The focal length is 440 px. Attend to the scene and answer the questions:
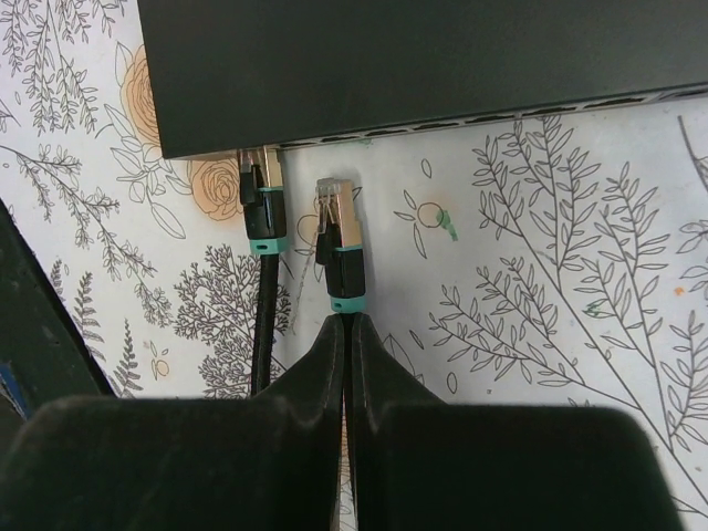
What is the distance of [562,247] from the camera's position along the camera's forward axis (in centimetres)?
12.6

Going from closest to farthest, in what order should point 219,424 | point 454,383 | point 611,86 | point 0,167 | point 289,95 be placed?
point 219,424 < point 611,86 < point 289,95 < point 454,383 < point 0,167

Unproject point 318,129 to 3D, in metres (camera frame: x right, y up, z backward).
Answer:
(-0.010, 0.039, -0.119)

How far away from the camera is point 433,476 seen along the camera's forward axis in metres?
0.031

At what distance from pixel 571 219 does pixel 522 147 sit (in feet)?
0.082

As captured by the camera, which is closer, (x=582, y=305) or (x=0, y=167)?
(x=582, y=305)

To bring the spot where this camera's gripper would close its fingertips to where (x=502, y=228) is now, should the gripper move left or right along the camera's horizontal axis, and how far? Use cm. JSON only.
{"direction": "right", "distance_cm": 4.6}

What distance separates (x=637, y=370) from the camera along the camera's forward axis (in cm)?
12.6

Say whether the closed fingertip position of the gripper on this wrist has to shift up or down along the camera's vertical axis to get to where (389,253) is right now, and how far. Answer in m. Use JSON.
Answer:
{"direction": "up", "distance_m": 0.025}

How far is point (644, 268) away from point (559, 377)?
1.60 inches

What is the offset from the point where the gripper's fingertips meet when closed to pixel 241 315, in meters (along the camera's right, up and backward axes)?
(-0.044, 0.001, -0.025)

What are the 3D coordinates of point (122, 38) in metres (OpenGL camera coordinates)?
(-0.090, 0.090, -0.167)

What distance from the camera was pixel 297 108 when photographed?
120mm

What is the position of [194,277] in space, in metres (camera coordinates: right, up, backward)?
(-0.066, -0.003, -0.178)

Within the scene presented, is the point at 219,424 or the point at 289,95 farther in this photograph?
the point at 289,95

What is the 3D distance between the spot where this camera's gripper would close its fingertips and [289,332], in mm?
30

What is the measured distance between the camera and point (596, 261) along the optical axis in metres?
0.124

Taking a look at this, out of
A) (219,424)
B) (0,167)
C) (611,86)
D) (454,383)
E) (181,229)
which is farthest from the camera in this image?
(0,167)

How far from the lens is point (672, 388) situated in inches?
4.87

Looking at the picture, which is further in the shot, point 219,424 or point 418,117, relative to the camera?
point 418,117

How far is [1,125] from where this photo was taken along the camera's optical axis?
201mm

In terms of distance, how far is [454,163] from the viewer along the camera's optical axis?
13.3 cm

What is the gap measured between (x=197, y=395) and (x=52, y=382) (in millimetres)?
100

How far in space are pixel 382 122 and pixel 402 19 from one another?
2.4 cm

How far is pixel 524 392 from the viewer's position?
139 mm

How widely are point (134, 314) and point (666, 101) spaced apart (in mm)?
209

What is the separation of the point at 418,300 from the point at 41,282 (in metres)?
0.194
